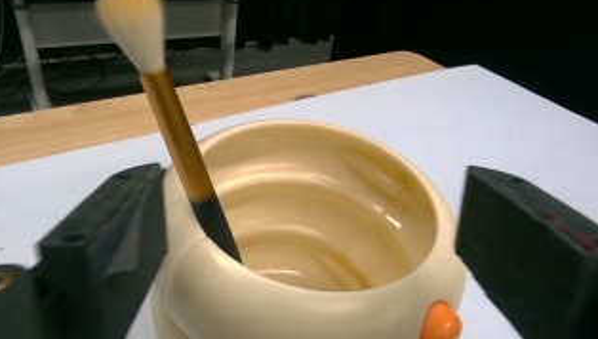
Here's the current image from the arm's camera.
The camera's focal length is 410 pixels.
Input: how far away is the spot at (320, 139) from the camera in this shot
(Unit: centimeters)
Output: That's 16.3 cm.
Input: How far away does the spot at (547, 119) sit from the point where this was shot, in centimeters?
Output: 45.1 cm from the camera.
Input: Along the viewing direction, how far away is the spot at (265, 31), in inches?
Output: Close to 86.2 in.
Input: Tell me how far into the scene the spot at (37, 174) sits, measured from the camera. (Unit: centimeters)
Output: 25.2 cm, roughly.
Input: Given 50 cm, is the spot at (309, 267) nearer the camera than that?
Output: Yes.
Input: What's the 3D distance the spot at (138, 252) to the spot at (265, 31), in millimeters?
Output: Estimated: 2247 mm.
